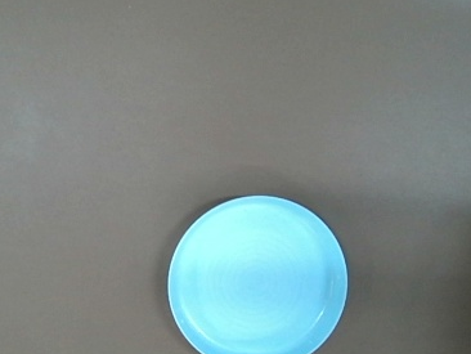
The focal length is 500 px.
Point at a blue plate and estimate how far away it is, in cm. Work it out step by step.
Location: (258, 277)
Edge pixels: (169, 283), (346, 283)
Size in the image = 346 - 169 = 177 px
True size ≈ 18.4 cm
Depth = focal length · true size / size in the image = 500 · 18.4 / 177 = 52.0 cm
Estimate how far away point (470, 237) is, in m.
0.528
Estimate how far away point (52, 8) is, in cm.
50.3
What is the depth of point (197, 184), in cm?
52.3
